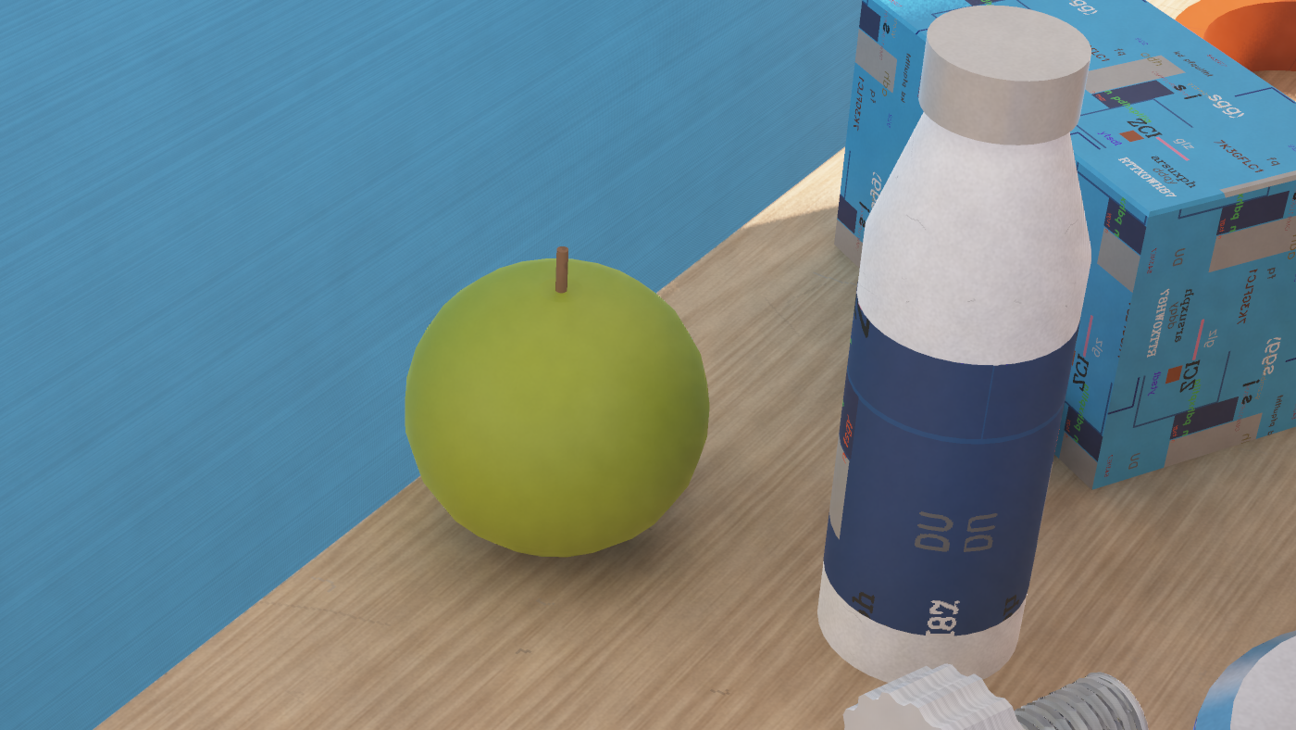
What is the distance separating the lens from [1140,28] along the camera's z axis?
56.6 cm

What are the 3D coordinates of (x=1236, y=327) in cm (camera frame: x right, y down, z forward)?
(13.7, -0.9, 52.8)

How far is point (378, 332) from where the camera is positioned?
1.100 meters

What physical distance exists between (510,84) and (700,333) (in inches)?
21.98

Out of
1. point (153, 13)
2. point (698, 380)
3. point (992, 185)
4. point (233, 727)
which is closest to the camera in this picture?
point (992, 185)

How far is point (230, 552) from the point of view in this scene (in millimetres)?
1063

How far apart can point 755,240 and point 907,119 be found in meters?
0.067

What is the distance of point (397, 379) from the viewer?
113.1 cm

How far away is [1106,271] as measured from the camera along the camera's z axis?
51.1 cm

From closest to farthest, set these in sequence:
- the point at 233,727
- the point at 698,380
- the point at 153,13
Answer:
the point at 233,727, the point at 698,380, the point at 153,13

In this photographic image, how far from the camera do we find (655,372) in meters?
0.477

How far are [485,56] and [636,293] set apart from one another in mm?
620

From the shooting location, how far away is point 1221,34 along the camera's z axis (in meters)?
0.700

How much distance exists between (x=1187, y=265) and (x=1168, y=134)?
0.034m

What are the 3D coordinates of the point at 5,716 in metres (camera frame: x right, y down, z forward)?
(-0.273, 0.149, 0.965)

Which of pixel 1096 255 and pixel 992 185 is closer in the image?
pixel 992 185

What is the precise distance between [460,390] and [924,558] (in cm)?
10.2

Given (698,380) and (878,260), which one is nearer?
(878,260)

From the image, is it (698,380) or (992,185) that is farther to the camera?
(698,380)

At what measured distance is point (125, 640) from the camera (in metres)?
1.018

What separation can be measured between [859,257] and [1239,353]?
0.114 metres

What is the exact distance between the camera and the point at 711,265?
1.998 feet

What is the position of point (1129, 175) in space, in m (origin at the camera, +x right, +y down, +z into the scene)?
(0.107, -0.042, 0.505)
